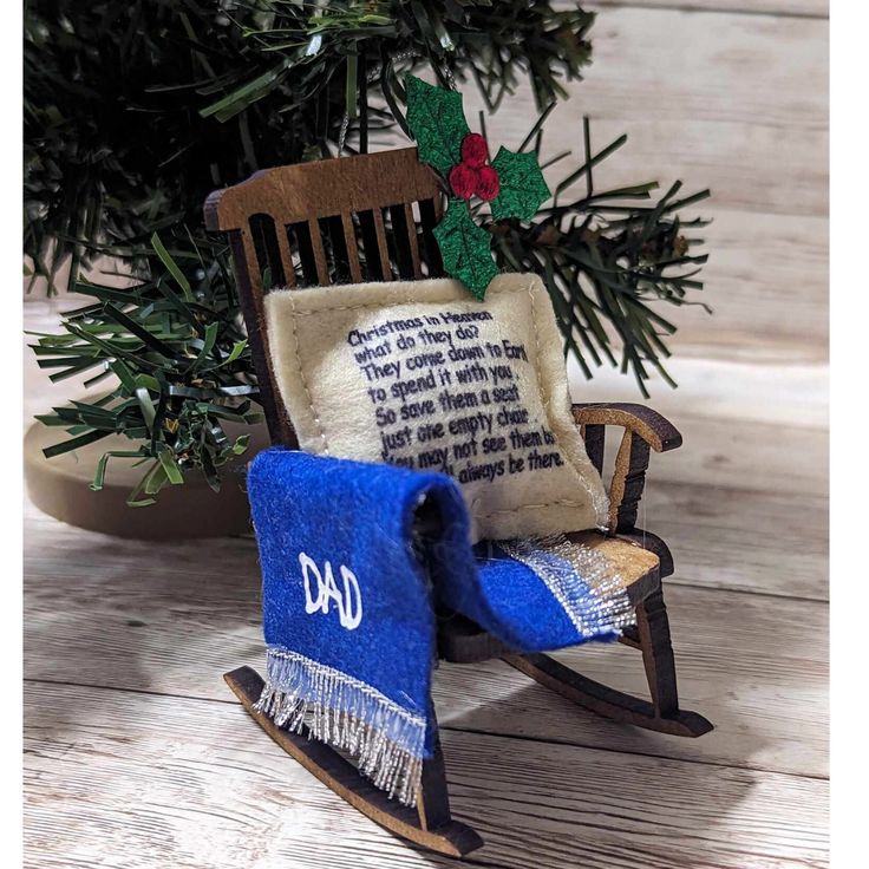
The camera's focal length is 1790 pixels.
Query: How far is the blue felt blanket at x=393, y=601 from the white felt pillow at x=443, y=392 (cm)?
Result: About 4.0 centimeters.
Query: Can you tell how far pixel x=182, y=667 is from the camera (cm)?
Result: Pixel x=182, y=667 sits about 30.9 centimeters away.
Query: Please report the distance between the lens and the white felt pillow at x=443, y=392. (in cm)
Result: The camera is 27.7 centimeters from the white felt pillow at x=443, y=392.
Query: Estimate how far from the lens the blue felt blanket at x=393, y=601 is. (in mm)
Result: That's 252 millimeters.
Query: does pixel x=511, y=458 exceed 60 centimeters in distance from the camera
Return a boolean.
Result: false
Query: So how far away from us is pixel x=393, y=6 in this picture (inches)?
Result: It's about 11.3 inches away.
